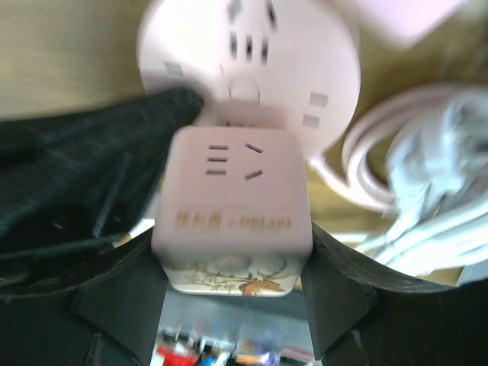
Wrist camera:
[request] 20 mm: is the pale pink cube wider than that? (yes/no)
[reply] Yes
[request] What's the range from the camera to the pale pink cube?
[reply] 112 mm
